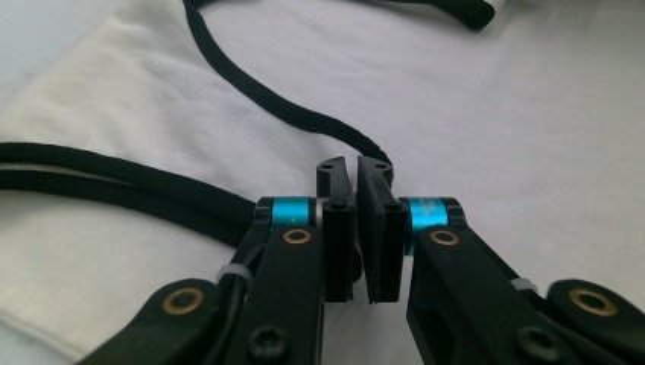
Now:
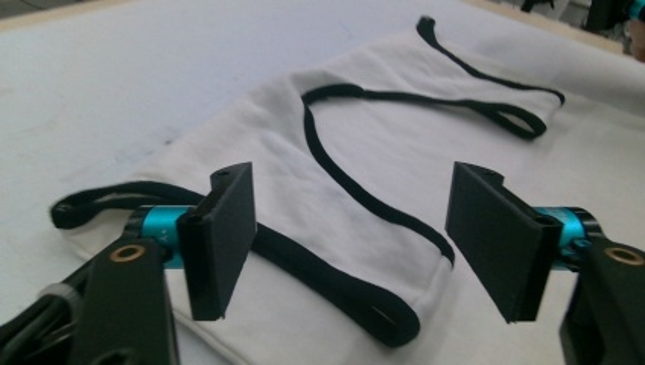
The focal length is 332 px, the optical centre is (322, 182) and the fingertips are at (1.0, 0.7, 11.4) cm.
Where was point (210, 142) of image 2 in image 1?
[71, 78]
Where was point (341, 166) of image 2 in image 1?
[246, 70]
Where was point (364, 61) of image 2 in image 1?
out of view
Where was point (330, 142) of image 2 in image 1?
[229, 41]
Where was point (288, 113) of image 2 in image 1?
[168, 21]
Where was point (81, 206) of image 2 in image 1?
out of view
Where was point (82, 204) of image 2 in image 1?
out of view
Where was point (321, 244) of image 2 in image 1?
[230, 174]
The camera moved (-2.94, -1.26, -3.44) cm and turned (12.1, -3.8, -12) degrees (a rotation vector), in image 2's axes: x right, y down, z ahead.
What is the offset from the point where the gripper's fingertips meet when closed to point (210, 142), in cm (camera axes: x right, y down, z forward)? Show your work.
Same point in image 1: (71, 78)
Lens distortion: small
Without the rotation = (71, 78) rotated by (-12.1, 3.8, 12) degrees = (133, 111)
Shift in x = 133 − 210 = -77 px
Pixels from centre = 133 − 322 = -189 px
Depth = (focal length × move right − pixels from centre × move ahead) ÷ shift = (332 × (-2.94) − (-189) × (-3.44)) ÷ (-77) = (-976.08 − 650.16) ÷ (-77) = -1626.24 ÷ (-77) = 21.1 cm
Right of the camera = (x − centre x) × depth ÷ focal length = (210 − 322) × 21.1 ÷ 332 = -7.1 cm
Down from the camera = (y − centre y) × depth ÷ focal length = (142 − 182) × 21.1 ÷ 332 = -2.5 cm
From the fingertips = (right, down, depth) − fingertips = (-7.1, -2.5, 21.1) − (1.0, 0.7, 11.4) = (-8.1, -3.2, 9.7) cm
Is that point where the fingertips would close? no
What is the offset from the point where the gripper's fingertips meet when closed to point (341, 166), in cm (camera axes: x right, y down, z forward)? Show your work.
Same point in image 1: (246, 70)
Lens distortion: small
Without the rotation = (246, 70) rotated by (-12.1, 3.8, 12) degrees = (288, 134)
Shift in x = 288 − 341 = -53 px
Pixels from centre = 288 − 322 = -34 px
Depth = (focal length × move right − pixels from centre × move ahead) ÷ shift = (332 × (-2.94) − (-34) × (-3.44)) ÷ (-53) = (-976.08 − 116.96) ÷ (-53) = -1093.04 ÷ (-53) = 20.6 cm
Right of the camera = (x − centre x) × depth ÷ focal length = (341 − 322) × 20.6 ÷ 332 = 1.2 cm
Down from the camera = (y − centre y) × depth ÷ focal length = (166 − 182) × 20.6 ÷ 332 = -1.0 cm
From the fingertips = (right, down, depth) − fingertips = (1.2, -1.0, 20.6) − (1.0, 0.7, 11.4) = (0.2, -1.7, 9.2) cm
Is that point where the fingertips would close? no
